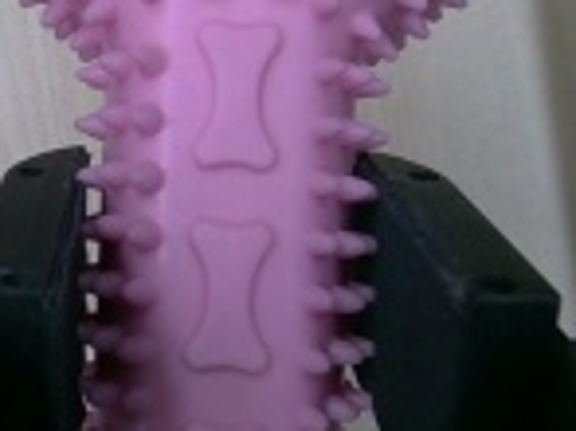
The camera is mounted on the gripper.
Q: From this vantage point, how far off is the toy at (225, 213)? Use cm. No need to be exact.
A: 7
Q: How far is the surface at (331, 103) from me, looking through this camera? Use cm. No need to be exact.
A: 8
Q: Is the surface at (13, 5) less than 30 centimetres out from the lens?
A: yes
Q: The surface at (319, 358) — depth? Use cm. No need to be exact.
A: 8
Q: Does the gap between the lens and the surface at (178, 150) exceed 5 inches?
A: no
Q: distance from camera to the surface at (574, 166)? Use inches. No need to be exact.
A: 7
